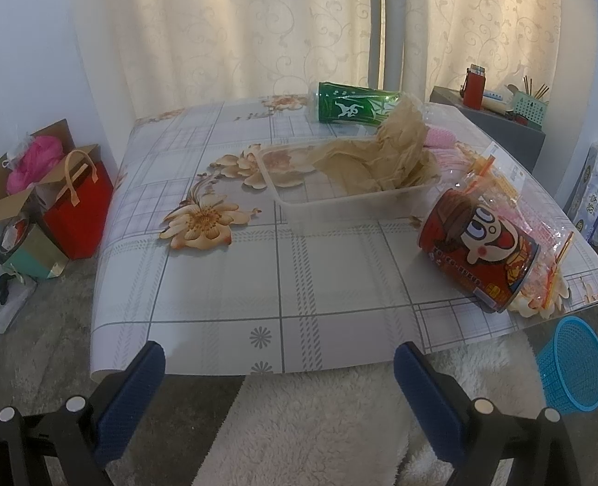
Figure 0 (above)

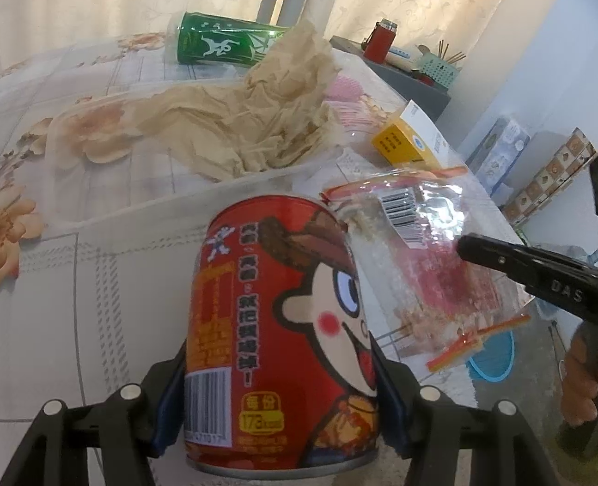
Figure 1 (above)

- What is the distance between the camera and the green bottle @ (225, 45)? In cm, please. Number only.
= 27.1
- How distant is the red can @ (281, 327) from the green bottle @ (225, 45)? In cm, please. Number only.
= 33.8
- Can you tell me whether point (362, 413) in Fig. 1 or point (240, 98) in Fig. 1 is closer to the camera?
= point (362, 413) in Fig. 1
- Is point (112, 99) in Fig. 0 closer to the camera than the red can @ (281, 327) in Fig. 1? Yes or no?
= No
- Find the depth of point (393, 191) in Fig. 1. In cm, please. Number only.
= 18.4
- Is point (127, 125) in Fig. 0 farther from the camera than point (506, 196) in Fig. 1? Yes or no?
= No
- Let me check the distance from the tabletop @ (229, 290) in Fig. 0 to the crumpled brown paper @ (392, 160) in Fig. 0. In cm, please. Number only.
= 18.6
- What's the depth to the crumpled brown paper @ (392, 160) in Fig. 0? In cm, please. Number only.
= 25.1
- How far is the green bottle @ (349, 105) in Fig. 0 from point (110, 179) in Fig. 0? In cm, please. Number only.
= 109.8
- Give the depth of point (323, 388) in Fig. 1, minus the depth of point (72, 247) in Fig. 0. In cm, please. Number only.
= -81.2
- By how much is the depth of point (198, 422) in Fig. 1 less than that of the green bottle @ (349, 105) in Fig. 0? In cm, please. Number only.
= 35.7
